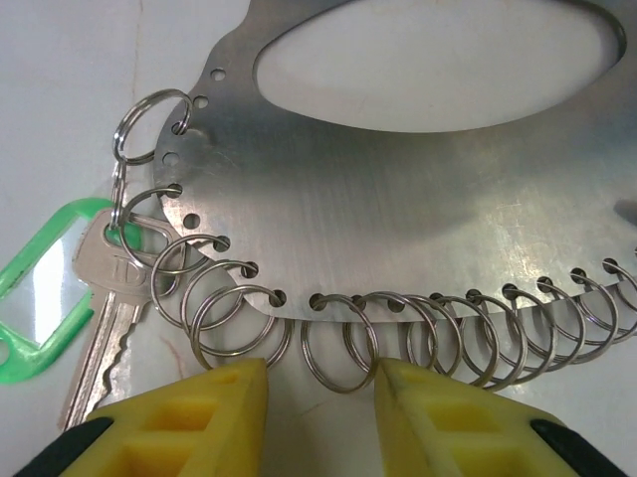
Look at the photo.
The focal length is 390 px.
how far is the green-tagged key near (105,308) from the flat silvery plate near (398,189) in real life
A string stretched from the flat silvery plate near (398,189) to the green-tagged key near (105,308) would measure 8.1 centimetres.

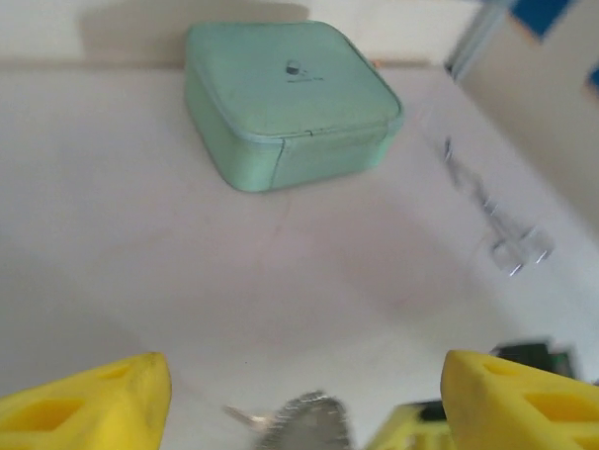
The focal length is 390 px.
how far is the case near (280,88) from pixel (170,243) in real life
A string stretched from pixel (170,243) to the case near (280,88) would measure 22.6 centimetres.

